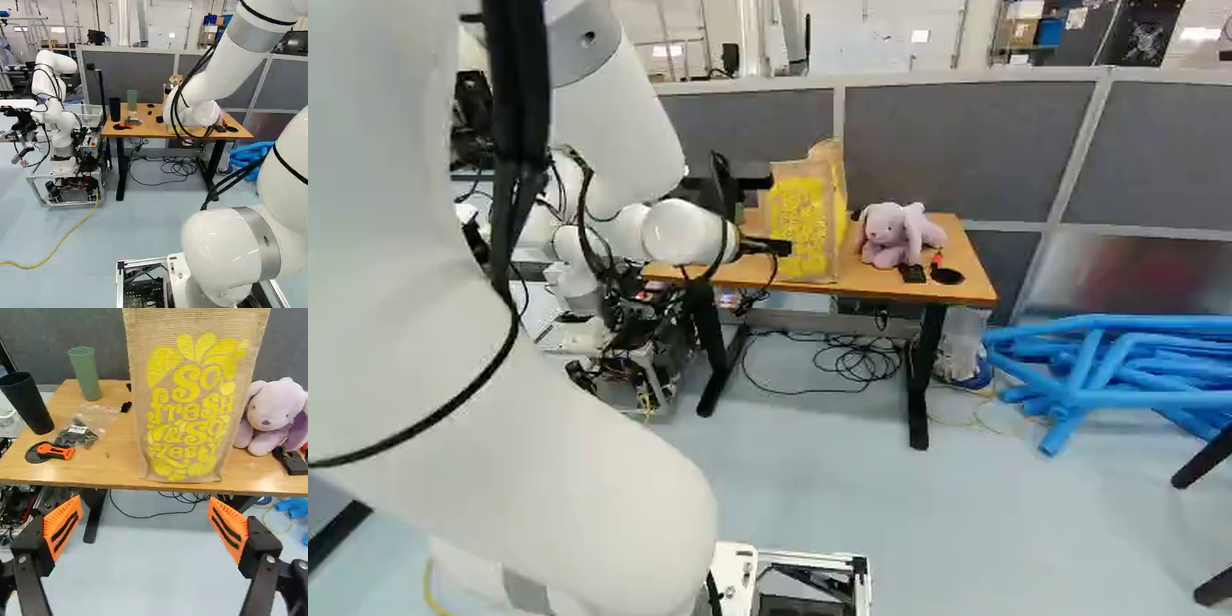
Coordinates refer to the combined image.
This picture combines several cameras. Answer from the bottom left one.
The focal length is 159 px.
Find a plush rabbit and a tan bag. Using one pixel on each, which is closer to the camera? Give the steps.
Plush rabbit: at (278, 415), depth ≈ 36.2 cm
Tan bag: at (188, 402), depth ≈ 26.2 cm
Comparison: 26.2 < 36.2
Answer: tan bag
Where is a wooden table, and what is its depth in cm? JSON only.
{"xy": [118, 470], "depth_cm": 42.5}
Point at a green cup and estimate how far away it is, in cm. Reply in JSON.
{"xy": [84, 372], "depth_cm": 55.4}
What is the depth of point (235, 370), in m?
0.240
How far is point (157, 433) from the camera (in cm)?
30.7
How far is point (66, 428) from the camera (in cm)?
52.6
